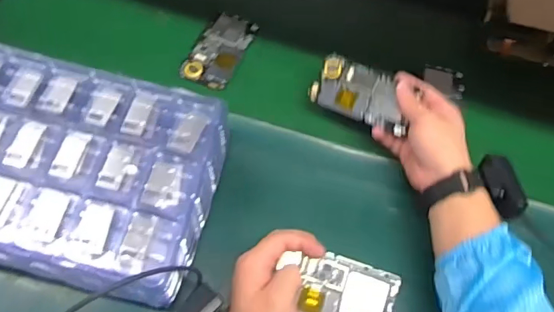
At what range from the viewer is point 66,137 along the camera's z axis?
477mm

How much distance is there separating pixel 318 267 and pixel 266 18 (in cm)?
44.6

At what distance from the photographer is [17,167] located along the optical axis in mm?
460

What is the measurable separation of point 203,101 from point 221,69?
5.42 inches

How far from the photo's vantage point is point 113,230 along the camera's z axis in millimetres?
438

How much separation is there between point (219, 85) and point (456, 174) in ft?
1.034

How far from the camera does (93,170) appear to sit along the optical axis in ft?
1.516

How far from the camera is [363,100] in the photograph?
1.842 feet

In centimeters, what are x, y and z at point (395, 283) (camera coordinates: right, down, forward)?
(12.0, 12.8, 46.7)

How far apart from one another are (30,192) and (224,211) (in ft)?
0.642

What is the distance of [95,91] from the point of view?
50.0cm

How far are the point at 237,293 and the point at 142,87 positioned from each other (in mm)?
238

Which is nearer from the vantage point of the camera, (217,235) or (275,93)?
(217,235)

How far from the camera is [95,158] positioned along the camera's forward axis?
1.532 feet

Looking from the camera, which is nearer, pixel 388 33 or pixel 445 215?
pixel 445 215

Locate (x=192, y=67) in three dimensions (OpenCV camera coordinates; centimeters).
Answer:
(-11.1, -11.8, 61.8)

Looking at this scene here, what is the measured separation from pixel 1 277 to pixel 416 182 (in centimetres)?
45.5

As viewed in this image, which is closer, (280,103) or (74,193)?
(74,193)

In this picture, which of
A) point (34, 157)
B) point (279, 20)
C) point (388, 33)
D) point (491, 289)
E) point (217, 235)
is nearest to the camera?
point (491, 289)

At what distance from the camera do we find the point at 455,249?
1.519 ft

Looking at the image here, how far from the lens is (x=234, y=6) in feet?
2.518

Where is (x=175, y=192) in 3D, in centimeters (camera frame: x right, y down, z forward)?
(-10.2, 3.7, 46.5)

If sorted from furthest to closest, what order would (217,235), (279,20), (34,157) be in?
(279,20) > (217,235) > (34,157)
